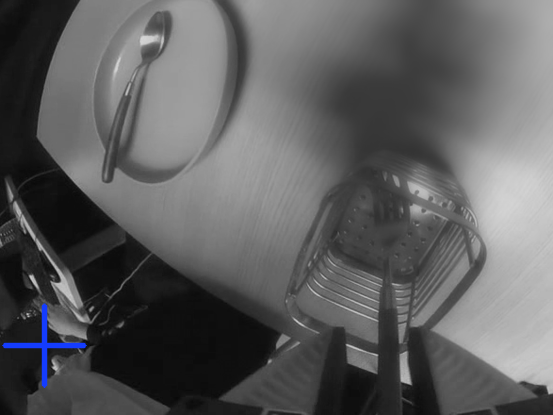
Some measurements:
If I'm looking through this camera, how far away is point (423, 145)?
18.3cm
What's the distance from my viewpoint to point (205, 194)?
28.7cm
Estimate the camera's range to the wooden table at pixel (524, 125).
14.5cm
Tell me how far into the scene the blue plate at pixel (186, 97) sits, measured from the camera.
25.1cm
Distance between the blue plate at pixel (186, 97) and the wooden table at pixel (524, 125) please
26.7cm
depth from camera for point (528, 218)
16.2cm
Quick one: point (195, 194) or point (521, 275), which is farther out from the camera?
point (195, 194)
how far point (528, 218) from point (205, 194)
27.2cm
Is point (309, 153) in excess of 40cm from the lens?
no
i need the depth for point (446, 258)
19.9cm
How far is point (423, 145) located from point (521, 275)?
14.3cm
